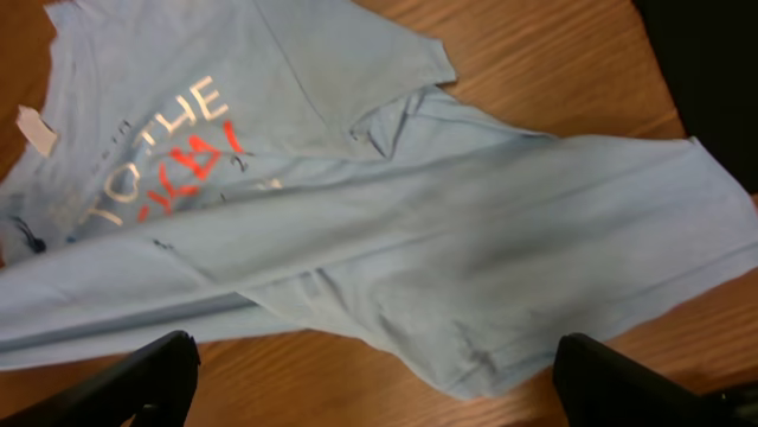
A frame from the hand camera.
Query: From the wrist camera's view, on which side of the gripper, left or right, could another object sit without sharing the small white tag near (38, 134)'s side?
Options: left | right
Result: right
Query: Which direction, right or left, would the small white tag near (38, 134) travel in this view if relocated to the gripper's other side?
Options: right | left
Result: right
